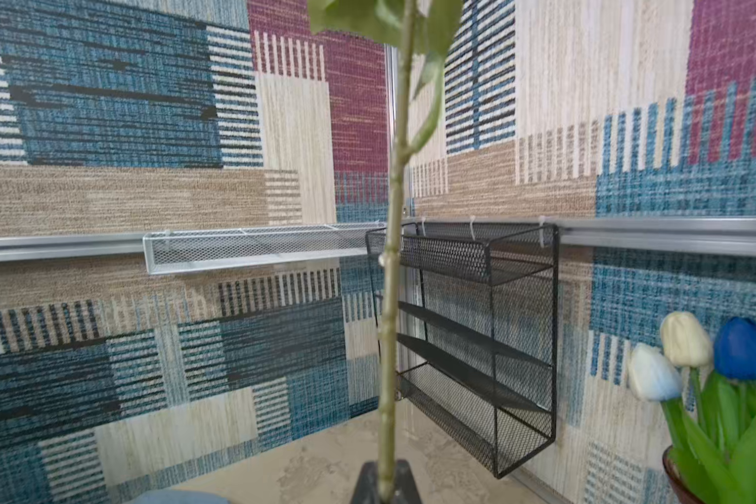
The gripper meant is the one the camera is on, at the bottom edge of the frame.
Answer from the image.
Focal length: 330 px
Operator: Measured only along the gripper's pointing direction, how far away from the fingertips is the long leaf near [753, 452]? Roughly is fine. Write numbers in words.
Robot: eleven centimetres
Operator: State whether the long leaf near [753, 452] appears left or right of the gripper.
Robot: right
